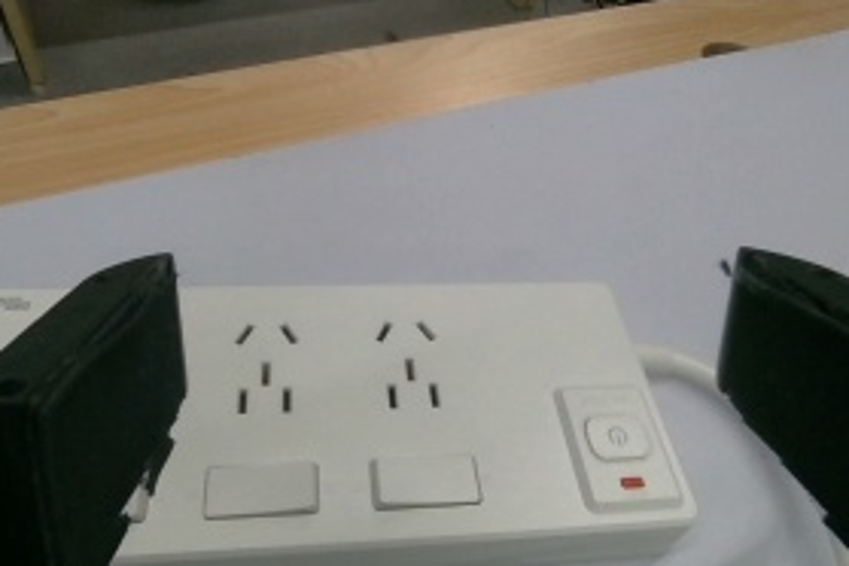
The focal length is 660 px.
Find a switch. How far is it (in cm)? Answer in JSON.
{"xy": [254, 491], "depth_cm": 17.4}
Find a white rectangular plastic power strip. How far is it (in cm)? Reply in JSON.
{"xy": [418, 430], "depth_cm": 19.1}
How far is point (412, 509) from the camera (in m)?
0.176
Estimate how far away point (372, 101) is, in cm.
37.4
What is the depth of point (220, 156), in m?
0.332
